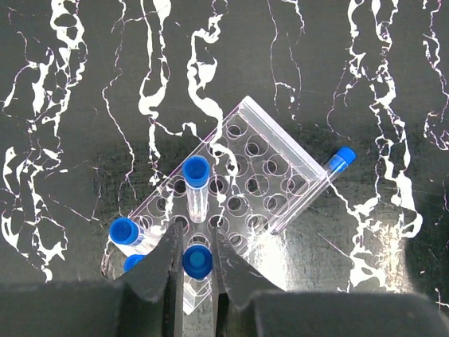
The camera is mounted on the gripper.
Teleop here, how wide is the blue cap at column 196, row 166 so I can set the jaws? Report lengths in centimeters.
Answer:
1.3 cm
Could you estimate how far the blue cap at column 196, row 166 is from the camera? Report lengths in centimeters.
Answer:
15.3 cm
